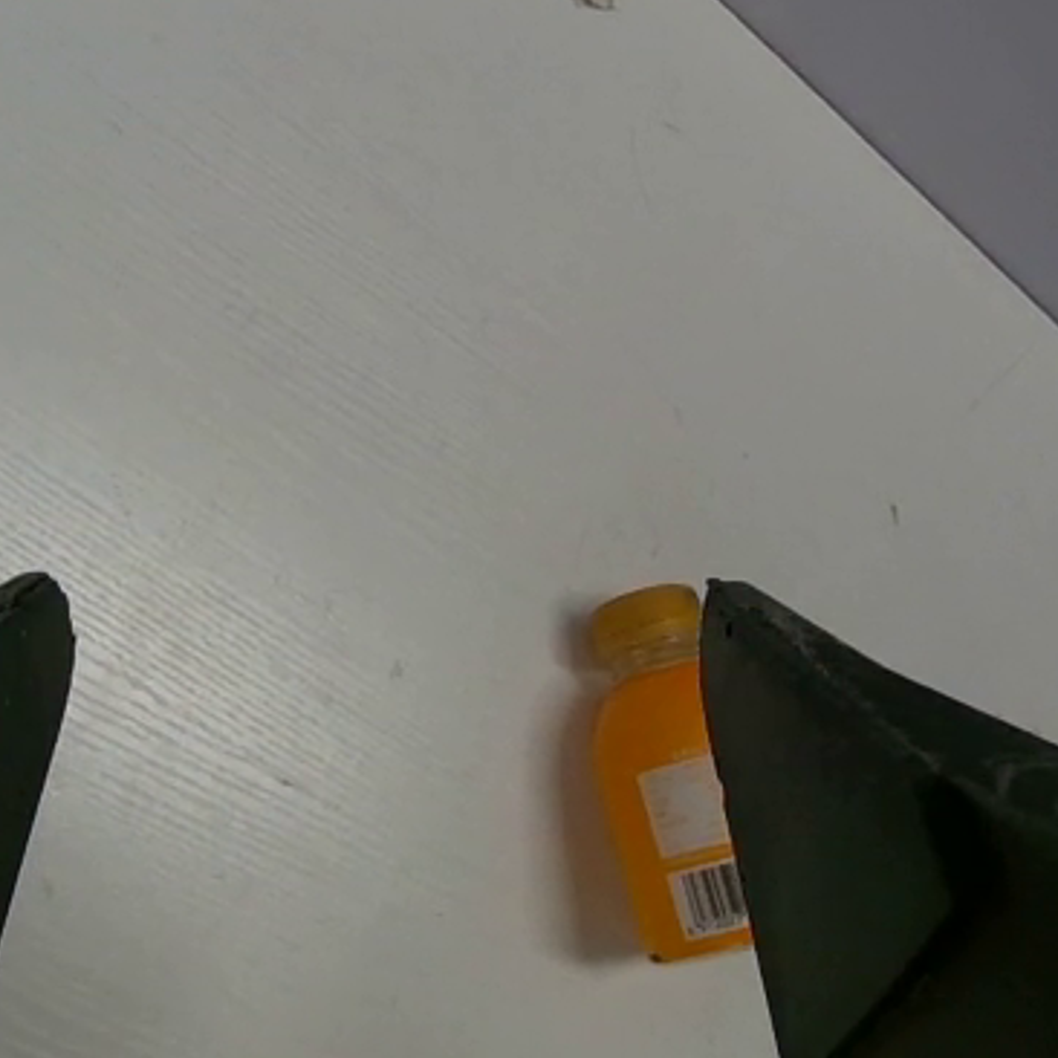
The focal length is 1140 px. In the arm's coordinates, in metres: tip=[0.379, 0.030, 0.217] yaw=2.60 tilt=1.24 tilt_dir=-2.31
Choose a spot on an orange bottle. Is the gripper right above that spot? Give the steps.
Orange bottle: pixel (657, 776)
Spot straight below the gripper: (42, 721)
Offset right in the image ≈ 0.180 m
Offset up in the image ≈ -0.012 m
Image right, in the arm's axes = (cos(yaw), sin(yaw)) = (cos(2.60), sin(2.60)) = (-0.857, 0.516)
Image up, in the arm's axes = (-sin(yaw), cos(yaw)) = (-0.516, -0.857)
Move = offset right × image right + offset up × image up = 0.180 × (-0.857, 0.516) + (-0.012) × (-0.516, -0.857) = (-0.148, 0.103) m
Goal = tip + move = (0.379, 0.030) + (-0.148, 0.103) = (0.231, 0.133) m
Distance to move = √((-0.148)² + 0.103²) = 0.180 m
Lined up (within 0.02 m)? 0.180 ≥ 0.02, so no
